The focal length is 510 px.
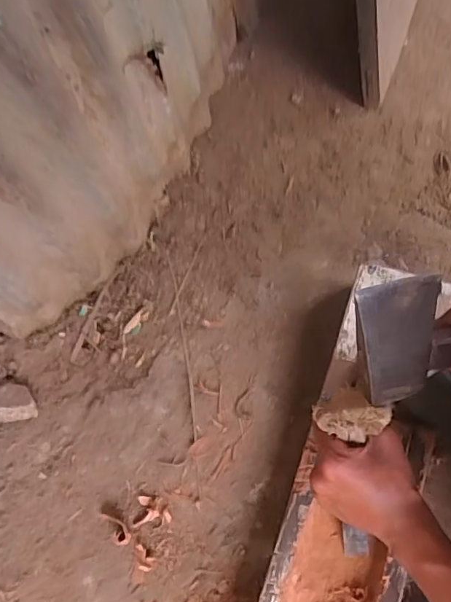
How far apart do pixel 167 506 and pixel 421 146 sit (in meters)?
0.620

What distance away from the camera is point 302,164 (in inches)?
30.94

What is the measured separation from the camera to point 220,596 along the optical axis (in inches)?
20.66

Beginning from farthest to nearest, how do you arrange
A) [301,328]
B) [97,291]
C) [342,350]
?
1. [97,291]
2. [301,328]
3. [342,350]

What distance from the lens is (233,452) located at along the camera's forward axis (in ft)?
1.958

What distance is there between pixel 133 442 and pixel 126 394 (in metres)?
0.068

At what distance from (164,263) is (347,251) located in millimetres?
261

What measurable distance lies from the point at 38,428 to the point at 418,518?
0.477 metres

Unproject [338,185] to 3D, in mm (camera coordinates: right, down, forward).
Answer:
(170, -165, 768)

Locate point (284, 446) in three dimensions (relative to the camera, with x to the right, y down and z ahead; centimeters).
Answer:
(7.3, 18.1, 60.0)

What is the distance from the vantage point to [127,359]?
2.265 feet

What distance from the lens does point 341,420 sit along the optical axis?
40.5 cm

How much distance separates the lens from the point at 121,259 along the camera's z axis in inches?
30.40

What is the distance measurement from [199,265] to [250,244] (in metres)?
0.078

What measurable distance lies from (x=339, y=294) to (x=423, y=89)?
365 millimetres

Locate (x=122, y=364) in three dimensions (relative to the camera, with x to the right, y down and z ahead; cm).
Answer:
(-13.5, 9.0, 69.0)

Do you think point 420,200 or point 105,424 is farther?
point 420,200

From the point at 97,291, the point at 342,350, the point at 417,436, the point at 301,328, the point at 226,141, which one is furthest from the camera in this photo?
the point at 226,141

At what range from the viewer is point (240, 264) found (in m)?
0.730

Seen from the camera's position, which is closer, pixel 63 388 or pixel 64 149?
pixel 64 149

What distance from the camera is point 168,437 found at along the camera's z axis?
24.13 inches

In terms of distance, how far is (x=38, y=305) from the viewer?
69.2 cm

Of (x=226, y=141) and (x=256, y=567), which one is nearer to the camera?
(x=256, y=567)
